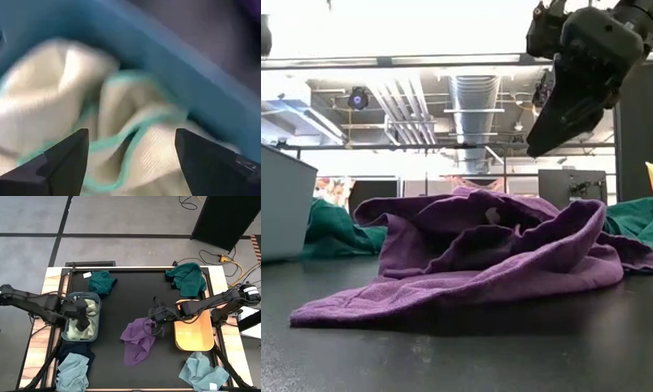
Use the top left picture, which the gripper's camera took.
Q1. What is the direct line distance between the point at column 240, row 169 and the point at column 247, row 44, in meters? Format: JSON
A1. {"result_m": 0.255}

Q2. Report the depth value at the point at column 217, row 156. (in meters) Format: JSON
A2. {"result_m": 0.073}

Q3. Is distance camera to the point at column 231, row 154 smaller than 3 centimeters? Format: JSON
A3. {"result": false}

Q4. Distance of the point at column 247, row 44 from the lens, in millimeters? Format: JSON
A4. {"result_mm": 270}

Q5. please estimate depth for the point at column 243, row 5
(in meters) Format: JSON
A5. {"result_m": 0.268}

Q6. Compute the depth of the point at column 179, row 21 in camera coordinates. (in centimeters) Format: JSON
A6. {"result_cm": 26.6}

